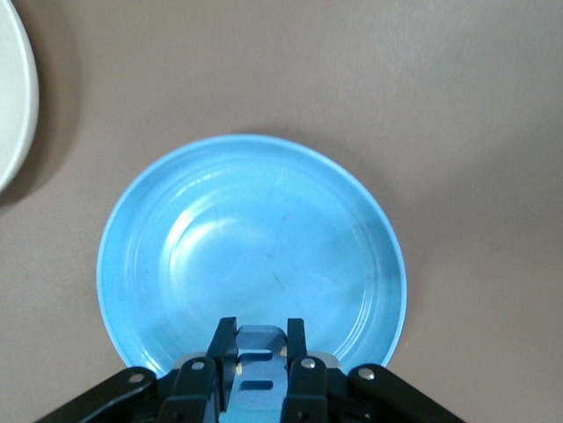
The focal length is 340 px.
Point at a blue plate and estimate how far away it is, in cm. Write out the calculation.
Pixel: (251, 228)
Opposite edges: (98, 258), (399, 249)
Size in pixels = sqrt((399 - 98)^2 + (258 - 249)^2) = 301 px
Real size ≈ 19.0 cm
Depth = focal length * real size / size in pixels = 340 * 19.0 / 301 = 21.5 cm
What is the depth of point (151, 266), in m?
0.23
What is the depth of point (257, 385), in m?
0.15
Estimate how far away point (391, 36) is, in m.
0.21
